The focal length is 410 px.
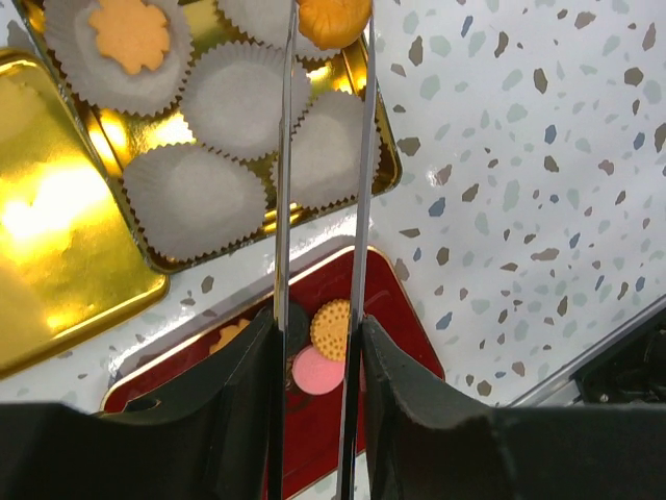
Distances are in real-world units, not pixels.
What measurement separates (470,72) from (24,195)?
12.97 inches

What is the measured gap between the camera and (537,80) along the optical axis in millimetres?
334

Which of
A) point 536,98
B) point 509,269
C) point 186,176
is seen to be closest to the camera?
point 186,176

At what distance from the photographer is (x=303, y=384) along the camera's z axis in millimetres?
329

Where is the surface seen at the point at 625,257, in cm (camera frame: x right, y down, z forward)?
(28.7, 0.4, 40.2)

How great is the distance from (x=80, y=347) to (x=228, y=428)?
285 mm

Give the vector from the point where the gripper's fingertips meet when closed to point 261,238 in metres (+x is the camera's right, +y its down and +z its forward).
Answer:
(-0.044, -0.035, 0.121)

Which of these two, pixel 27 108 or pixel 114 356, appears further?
pixel 114 356

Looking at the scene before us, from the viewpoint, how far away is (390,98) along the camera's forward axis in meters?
0.307

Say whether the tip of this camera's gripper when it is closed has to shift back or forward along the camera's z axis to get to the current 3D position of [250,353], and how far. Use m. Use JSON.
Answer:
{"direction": "back", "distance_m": 0.047}

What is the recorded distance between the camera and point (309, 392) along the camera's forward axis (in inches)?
13.06

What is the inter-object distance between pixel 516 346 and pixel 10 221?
420 mm

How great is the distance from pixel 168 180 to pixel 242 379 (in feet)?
0.706

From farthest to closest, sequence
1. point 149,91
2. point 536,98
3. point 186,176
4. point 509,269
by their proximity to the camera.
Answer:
point 509,269
point 536,98
point 186,176
point 149,91

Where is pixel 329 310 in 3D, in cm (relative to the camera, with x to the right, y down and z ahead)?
(-0.8, 4.4, 31.5)

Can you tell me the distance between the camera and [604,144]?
365 millimetres

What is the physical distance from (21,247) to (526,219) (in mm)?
390

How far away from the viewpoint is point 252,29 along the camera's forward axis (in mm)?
260

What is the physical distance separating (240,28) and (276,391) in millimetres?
237

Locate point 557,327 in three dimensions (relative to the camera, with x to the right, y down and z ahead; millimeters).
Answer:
(215, 73, 398)

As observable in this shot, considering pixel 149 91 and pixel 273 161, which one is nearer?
pixel 149 91

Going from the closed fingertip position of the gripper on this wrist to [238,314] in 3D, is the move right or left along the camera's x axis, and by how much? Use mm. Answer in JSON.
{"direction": "left", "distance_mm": 66}

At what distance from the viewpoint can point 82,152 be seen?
0.857 feet

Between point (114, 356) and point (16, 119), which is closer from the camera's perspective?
point (16, 119)

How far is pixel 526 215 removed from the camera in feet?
1.181

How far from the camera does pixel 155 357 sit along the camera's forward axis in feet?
0.996

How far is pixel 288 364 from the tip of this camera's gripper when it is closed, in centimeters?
19.4
